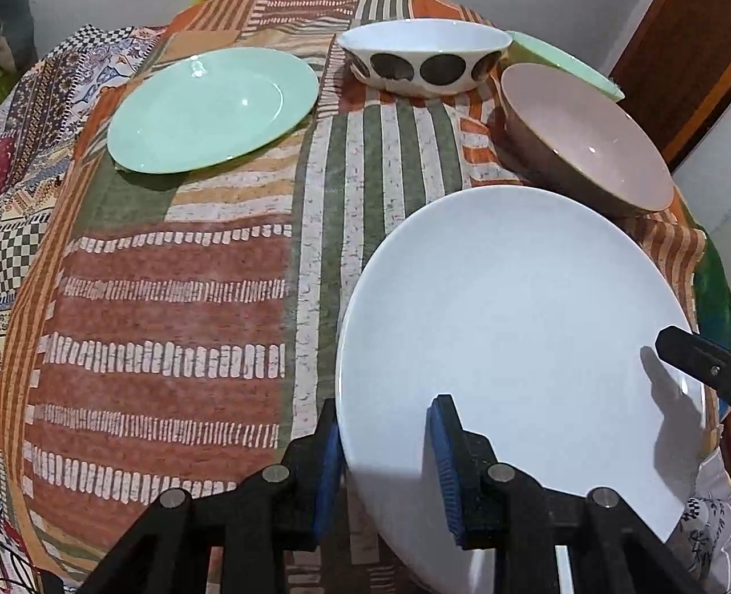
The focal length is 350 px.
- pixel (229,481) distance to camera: 0.129 m
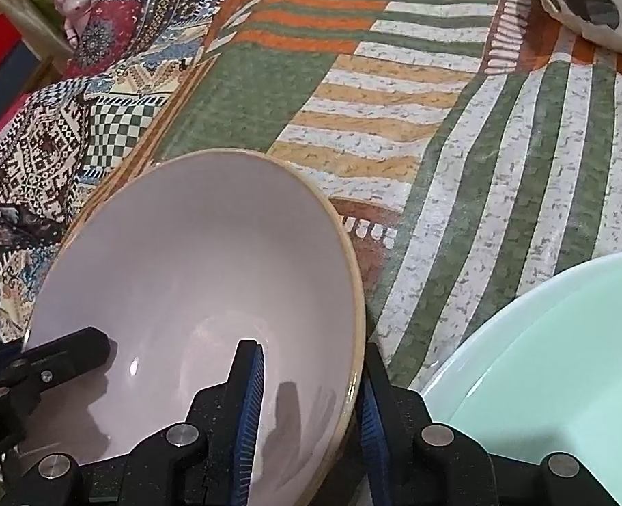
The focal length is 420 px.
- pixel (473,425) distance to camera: 0.102 m
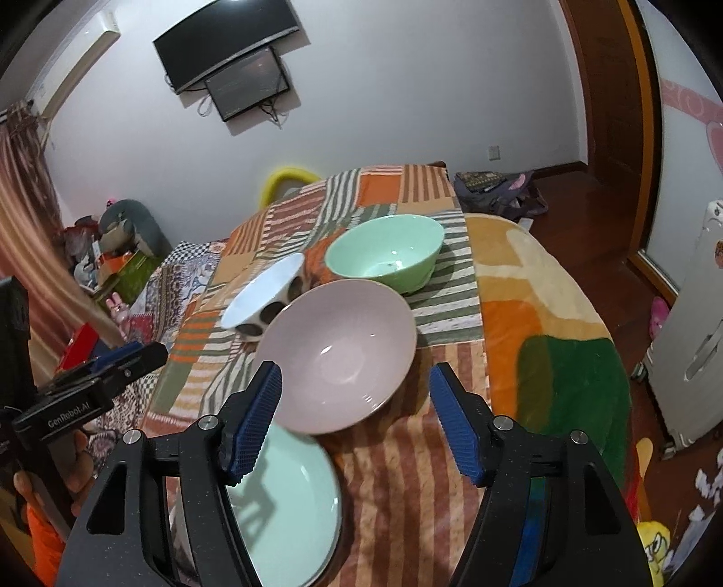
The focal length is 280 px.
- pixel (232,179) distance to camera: 1.381 m
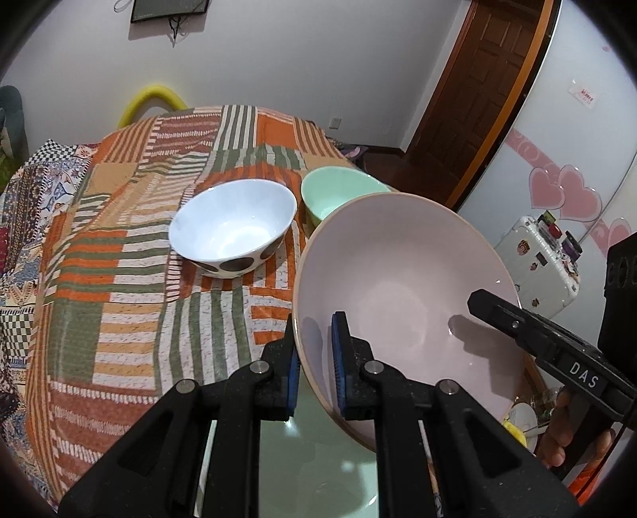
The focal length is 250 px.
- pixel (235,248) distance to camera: 0.271 m
